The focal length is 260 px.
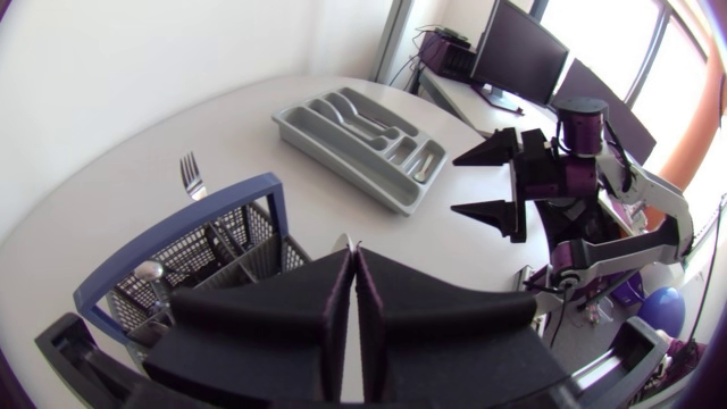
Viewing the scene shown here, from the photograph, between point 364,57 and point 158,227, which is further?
point 364,57

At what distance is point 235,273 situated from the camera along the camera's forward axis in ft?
0.751

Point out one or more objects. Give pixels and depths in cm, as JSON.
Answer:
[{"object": "metal spoon", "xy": [149, 273], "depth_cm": 19.8}, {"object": "metal fork", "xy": [191, 176], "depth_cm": 24.2}]

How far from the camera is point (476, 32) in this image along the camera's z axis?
1.631 meters

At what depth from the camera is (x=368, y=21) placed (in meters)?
1.027

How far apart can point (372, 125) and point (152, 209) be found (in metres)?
0.541

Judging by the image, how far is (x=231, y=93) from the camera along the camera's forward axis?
666mm

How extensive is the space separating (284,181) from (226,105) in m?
0.333

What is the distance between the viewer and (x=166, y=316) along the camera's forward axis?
0.181 meters

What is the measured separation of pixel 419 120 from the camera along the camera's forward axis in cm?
79.3

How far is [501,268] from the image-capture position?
453 mm

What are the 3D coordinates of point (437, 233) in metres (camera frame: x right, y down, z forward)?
(0.167, 0.094, 0.481)

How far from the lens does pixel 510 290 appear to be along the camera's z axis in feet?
1.372

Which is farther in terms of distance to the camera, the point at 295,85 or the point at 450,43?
the point at 450,43

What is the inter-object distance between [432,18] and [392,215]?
178.4cm

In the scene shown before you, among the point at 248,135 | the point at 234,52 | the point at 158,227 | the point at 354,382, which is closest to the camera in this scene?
the point at 158,227

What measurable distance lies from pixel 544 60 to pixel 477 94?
483 millimetres

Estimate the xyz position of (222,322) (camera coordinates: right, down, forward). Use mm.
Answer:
(-25, 26, 39)
